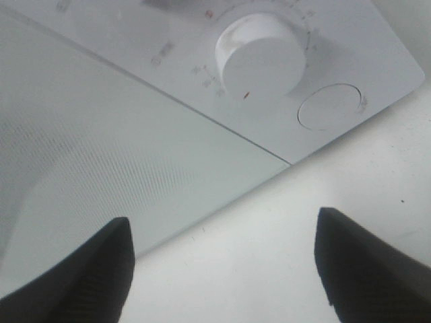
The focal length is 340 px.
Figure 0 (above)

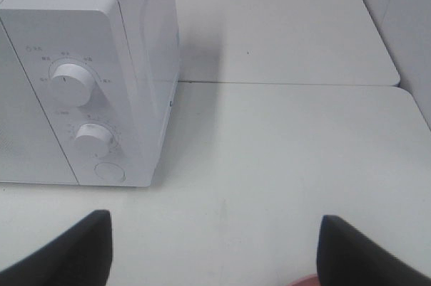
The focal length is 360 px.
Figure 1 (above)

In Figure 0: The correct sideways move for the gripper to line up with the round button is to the right.
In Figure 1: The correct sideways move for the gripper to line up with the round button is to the left.
